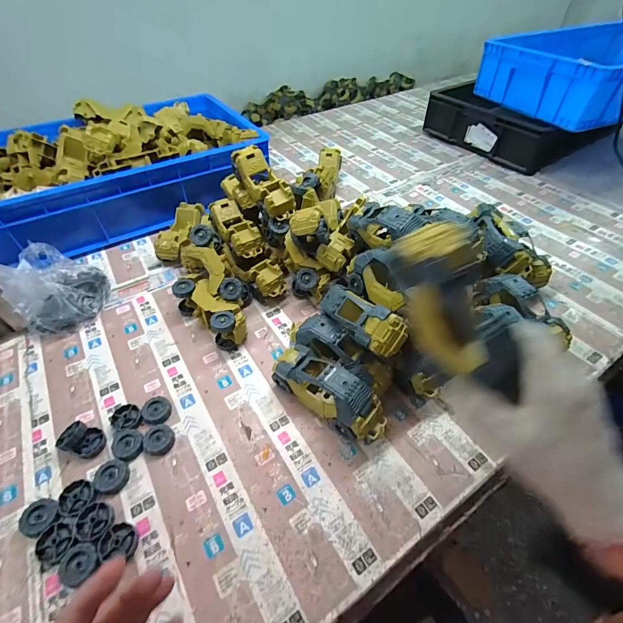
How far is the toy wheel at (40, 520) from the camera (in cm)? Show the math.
Opposite edges: (56, 500), (22, 534)
Real span ≈ 5.6 cm
Span in pixels = √((56 − 22)² + (534 − 500)²) = 48 px
Focal length ≈ 340 px
Depth = focal length × real span / span in pixels = 340 × 5.6 / 48 = 39.7 cm
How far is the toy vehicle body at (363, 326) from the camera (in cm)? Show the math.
Opposite edges: (322, 299), (404, 344)
Real span ≈ 13.2 cm
Span in pixels = √((404 − 322)² + (344 − 299)²) = 94 px
Depth = focal length × real span / span in pixels = 340 × 13.2 / 94 = 47.7 cm
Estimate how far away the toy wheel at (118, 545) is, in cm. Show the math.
Opposite edges: (97, 542), (138, 542)
Real span ≈ 4.6 cm
Span in pixels = 138 − 97 = 41 px
Depth = focal length × real span / span in pixels = 340 × 4.6 / 41 = 38.1 cm
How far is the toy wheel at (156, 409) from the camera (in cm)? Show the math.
Opposite edges: (141, 410), (172, 410)
Real span ≈ 4.5 cm
Span in pixels = 172 − 141 = 31 px
Depth = focal length × real span / span in pixels = 340 × 4.5 / 31 = 49.4 cm
